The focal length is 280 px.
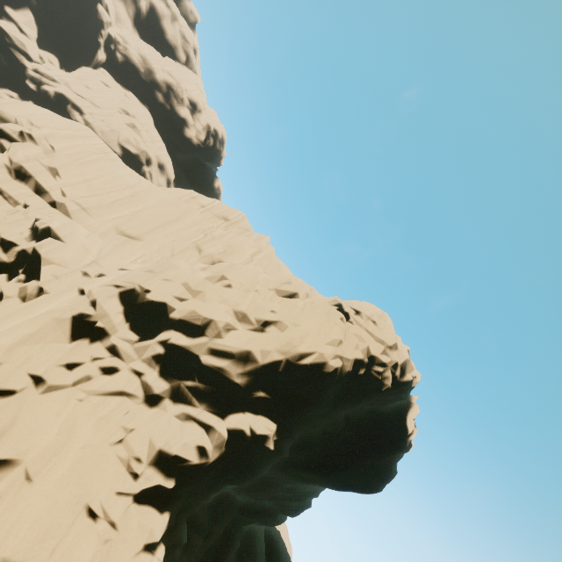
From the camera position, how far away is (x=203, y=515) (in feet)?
59.3

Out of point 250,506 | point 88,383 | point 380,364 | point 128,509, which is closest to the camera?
point 128,509

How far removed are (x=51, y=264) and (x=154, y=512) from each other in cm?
1205

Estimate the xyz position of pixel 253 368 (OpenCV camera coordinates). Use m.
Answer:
(-1.27, 4.01, 12.89)

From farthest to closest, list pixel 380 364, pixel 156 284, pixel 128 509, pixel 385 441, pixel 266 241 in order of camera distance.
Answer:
pixel 266 241
pixel 385 441
pixel 380 364
pixel 156 284
pixel 128 509

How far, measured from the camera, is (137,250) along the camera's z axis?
2086 cm

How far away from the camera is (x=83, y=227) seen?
17.5 m

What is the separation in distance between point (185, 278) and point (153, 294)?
183cm

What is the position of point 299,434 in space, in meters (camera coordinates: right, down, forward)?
(0.90, 7.67, 14.07)

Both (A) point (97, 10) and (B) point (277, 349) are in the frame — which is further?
(A) point (97, 10)

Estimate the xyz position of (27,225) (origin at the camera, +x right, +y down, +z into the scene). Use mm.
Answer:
(-14988, -3299, 16625)

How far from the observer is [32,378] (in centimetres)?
1090

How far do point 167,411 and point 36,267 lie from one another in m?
9.75

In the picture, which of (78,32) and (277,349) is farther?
(78,32)

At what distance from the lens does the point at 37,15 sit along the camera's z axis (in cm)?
5541

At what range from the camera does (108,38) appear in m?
65.4

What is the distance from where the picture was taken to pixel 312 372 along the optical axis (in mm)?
13094

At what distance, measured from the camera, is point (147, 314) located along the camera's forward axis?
14.0 meters

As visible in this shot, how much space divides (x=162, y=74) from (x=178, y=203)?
68.8 m

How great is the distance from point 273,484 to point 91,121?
69.0 metres

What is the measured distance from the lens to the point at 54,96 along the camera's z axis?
2103 inches

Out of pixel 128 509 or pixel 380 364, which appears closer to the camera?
pixel 128 509

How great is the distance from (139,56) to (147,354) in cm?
8739
